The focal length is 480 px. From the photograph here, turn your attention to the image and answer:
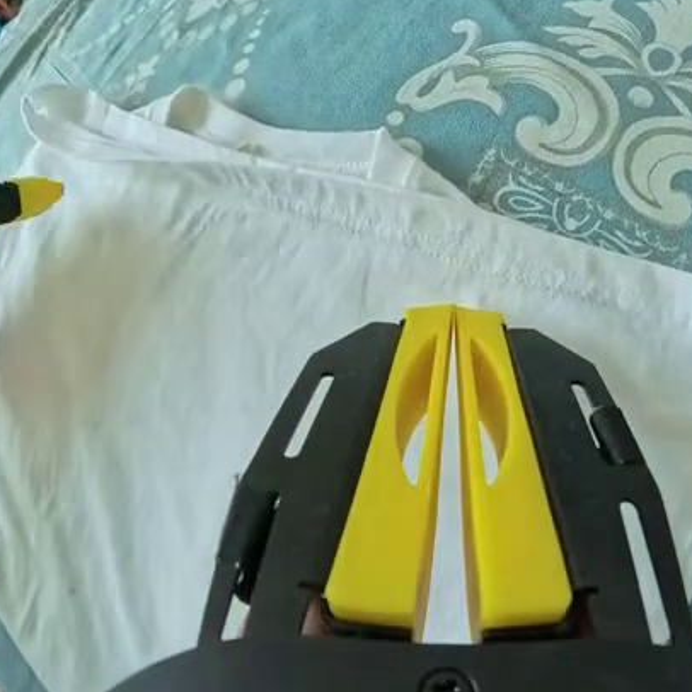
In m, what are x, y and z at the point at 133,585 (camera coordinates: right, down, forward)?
(-0.171, 0.182, 0.333)

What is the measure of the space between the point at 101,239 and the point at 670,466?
0.484m

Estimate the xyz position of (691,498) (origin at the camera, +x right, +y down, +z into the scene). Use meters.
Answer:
(0.167, 0.080, 0.188)

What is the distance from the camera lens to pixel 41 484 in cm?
40.0

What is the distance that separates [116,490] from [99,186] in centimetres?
29.4

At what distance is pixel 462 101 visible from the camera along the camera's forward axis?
303 millimetres

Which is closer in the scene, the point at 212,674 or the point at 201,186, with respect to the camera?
the point at 212,674

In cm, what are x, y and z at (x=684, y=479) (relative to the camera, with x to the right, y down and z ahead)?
(16.5, 7.0, 19.2)

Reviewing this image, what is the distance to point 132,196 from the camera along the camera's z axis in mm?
421

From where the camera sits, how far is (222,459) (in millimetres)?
319

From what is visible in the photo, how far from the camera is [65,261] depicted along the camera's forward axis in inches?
17.56

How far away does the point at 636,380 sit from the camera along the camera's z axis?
0.697 feet

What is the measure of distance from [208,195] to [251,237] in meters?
0.067

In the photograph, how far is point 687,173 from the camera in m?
0.228

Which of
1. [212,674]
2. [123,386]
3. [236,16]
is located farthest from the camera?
[236,16]

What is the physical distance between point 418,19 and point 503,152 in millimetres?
161

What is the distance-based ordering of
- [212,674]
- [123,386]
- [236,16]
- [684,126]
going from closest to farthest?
[212,674]
[684,126]
[123,386]
[236,16]

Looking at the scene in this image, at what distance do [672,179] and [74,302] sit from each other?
19.62 inches

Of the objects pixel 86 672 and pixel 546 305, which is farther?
pixel 86 672

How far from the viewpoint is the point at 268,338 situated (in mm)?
322

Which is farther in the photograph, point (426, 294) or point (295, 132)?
point (295, 132)

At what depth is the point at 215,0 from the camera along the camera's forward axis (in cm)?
47.4

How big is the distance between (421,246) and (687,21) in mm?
271
